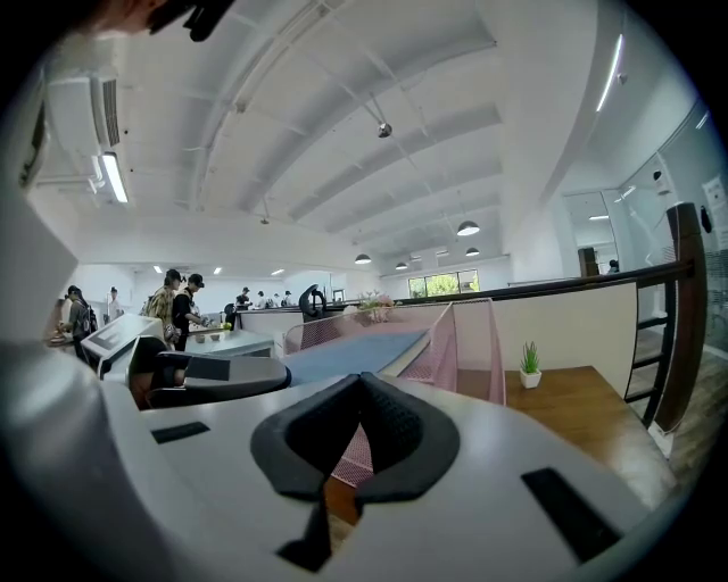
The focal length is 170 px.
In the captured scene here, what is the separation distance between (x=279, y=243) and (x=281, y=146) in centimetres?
277.9

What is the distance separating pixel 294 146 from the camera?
2333 mm

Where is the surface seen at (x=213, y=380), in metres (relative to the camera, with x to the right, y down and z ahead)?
(-0.102, 0.064, 0.087)

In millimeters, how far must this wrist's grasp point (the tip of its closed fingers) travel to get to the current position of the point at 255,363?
83

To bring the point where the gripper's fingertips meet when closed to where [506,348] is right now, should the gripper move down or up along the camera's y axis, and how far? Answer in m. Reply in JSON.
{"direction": "down", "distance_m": 0.175}

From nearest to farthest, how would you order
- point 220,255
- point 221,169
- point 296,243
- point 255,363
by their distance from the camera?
point 255,363 < point 221,169 < point 220,255 < point 296,243

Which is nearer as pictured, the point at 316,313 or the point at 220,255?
the point at 316,313

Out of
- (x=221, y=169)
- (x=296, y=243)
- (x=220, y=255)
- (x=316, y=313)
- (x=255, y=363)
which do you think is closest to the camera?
(x=255, y=363)

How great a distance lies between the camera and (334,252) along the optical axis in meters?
5.650

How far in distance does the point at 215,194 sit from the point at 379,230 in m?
4.676

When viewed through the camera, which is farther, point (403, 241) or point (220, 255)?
point (403, 241)

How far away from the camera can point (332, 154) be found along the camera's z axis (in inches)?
105.82

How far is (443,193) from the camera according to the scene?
3756mm

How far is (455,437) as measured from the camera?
0.052m

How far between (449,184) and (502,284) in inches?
150.22

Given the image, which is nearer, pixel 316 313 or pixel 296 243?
pixel 316 313

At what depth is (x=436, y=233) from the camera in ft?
18.164

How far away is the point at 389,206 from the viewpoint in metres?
4.383

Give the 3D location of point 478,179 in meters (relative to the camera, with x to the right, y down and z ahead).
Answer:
(2.663, -2.497, 3.118)

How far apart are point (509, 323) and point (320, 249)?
17.643 feet

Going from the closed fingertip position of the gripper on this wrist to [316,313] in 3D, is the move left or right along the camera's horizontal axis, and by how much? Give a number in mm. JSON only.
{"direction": "left", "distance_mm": 226}

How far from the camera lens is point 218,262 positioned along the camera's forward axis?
3.574m

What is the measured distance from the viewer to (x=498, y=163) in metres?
2.593

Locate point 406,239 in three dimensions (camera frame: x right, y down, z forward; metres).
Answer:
(1.555, -1.699, 5.819)

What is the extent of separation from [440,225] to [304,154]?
4.591 m

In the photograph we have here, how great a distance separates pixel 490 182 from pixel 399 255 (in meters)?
3.636

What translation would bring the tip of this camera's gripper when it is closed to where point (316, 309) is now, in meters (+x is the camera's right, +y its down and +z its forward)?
(-0.238, 0.067, 0.793)
